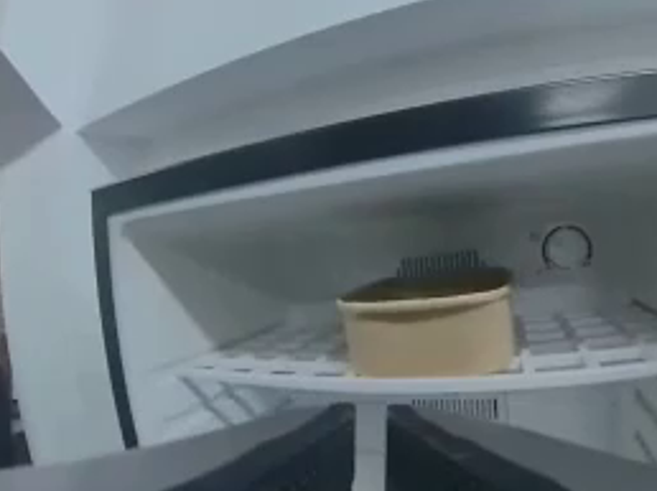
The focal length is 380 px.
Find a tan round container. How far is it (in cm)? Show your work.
Pixel: (431, 324)
Endpoints: (343, 329), (511, 320)
Apparent size = √((511 - 343)² + (329 - 320)²) = 168 px
Real size ≈ 9.4 cm
Distance = focal length × real size / apparent size = 380 × 9.4 / 168 = 21.3 cm
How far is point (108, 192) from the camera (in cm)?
23.6
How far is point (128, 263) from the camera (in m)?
0.240
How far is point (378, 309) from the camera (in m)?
0.203
